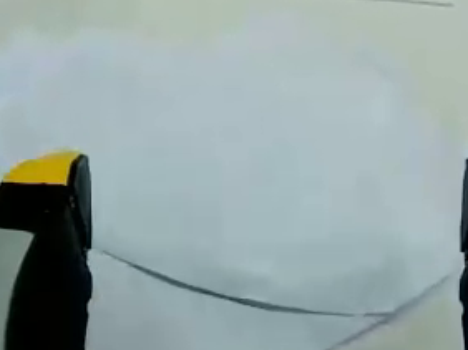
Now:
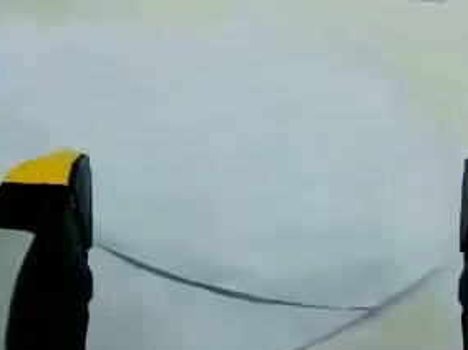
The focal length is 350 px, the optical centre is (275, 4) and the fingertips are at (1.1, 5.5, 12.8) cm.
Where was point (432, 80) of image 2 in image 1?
[441, 84]
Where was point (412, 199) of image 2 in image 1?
[421, 206]
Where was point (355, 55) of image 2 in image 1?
[366, 61]
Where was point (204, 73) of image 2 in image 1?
[216, 83]
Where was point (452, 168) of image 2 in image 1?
[455, 171]
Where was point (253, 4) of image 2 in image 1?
[260, 11]
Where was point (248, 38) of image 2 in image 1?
[259, 47]
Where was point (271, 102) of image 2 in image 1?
[282, 110]
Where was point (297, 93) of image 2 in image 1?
[308, 101]
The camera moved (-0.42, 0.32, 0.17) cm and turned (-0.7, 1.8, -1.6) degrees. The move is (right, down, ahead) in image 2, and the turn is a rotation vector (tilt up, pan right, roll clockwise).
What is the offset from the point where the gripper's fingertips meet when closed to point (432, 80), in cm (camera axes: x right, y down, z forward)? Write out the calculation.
Same point in image 1: (441, 84)
Lens distortion: too large to triangulate
Depth by eye ≈ 23.5 cm
Right of the camera ≈ 11.5 cm
Down from the camera ≈ 5.6 cm
From the fingertips = (right, down, depth) - fingertips = (11.5, 5.6, 23.5) - (1.1, 5.5, 12.8) = (10.4, 0.1, 10.7) cm
Between the fingers? no
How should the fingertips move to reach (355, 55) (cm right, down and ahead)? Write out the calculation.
Same point in image 1: (366, 61)
Lens distortion: small
Without the rotation = (366, 61) rotated by (0.7, -1.8, 1.6) degrees = (353, 59)
Parallax in y = 59 - 55 = 4 px, too small to triangulate
Depth by eye ≈ 27.3 cm
Right of the camera ≈ 6.4 cm
Down from the camera ≈ 4.1 cm
From the fingertips = (right, down, depth) - fingertips = (6.4, 4.1, 27.3) - (1.1, 5.5, 12.8) = (5.3, -1.4, 14.5) cm
Between the fingers? no
